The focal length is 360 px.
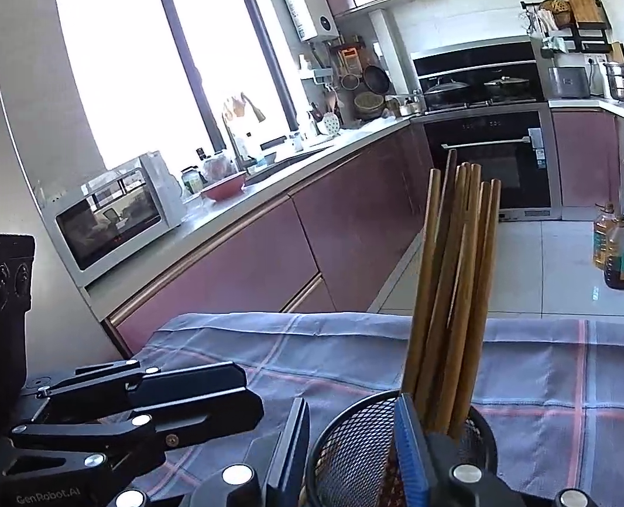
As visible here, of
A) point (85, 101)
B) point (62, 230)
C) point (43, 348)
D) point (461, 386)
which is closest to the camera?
point (461, 386)

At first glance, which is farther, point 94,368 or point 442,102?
point 442,102

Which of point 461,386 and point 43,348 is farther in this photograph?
point 43,348

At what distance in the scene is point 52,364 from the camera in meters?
0.485

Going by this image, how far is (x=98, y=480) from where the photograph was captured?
3.15 inches

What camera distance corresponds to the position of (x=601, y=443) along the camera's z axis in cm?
15.7

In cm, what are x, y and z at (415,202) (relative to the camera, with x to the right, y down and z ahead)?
(66.9, -35.0, 227.9)

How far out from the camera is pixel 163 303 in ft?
2.583

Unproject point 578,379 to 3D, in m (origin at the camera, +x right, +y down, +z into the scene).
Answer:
(0.209, 0.090, 0.213)

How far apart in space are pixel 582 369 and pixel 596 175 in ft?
7.048

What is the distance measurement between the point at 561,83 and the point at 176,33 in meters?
2.188

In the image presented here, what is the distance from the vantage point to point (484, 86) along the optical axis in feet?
6.574

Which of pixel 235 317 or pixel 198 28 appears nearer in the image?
pixel 235 317

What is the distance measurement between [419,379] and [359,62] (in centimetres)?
283.0

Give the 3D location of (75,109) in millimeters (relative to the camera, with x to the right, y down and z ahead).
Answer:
(-902, -590, 1075)

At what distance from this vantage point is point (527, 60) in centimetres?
186.7

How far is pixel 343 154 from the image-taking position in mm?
1494

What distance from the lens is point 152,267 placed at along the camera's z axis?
783mm

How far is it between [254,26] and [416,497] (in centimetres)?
261.8

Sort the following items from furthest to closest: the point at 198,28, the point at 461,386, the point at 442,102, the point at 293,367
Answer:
the point at 442,102, the point at 198,28, the point at 293,367, the point at 461,386

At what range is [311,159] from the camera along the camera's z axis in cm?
139.8

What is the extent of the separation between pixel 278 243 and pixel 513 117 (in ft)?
5.438

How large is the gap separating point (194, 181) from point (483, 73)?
1937 millimetres
